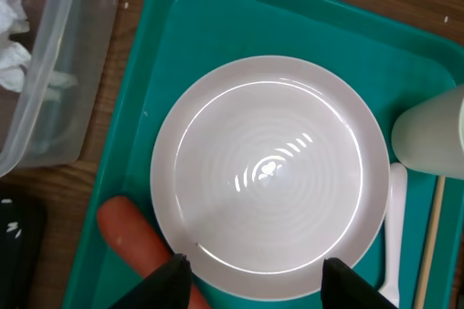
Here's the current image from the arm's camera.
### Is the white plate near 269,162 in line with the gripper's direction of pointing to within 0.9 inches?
No

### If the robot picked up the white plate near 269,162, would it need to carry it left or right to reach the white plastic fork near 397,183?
right

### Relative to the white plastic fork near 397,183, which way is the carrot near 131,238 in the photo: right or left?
left

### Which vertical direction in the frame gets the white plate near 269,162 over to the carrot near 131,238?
down

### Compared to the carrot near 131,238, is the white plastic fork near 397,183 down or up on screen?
up

